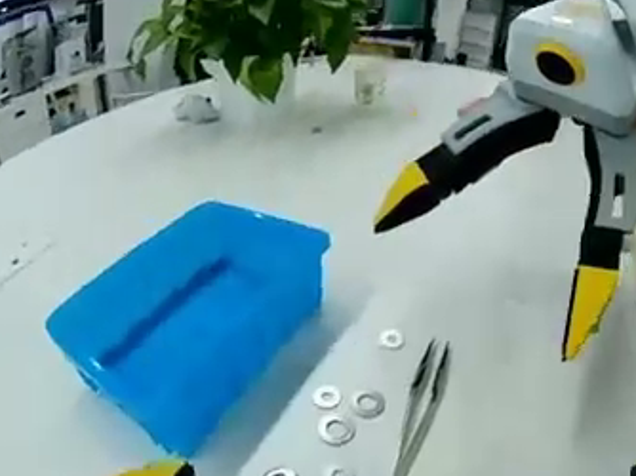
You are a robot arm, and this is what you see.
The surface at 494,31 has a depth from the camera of 514 cm.
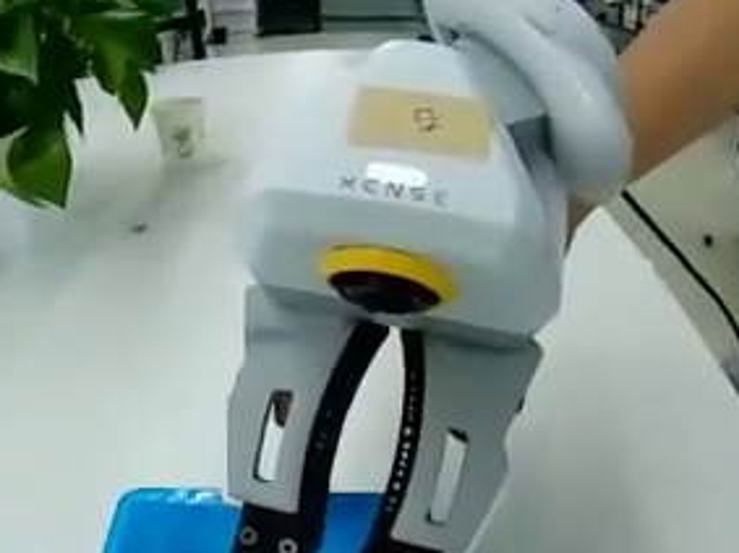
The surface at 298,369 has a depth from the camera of 15 cm.
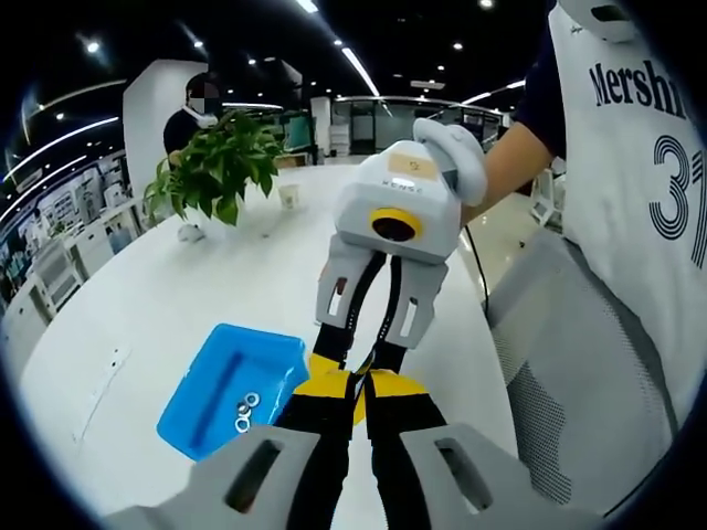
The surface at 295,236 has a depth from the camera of 57 cm.
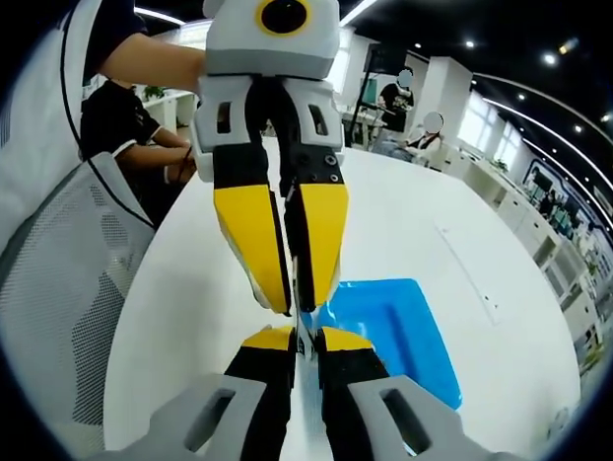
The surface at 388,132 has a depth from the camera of 207 cm.
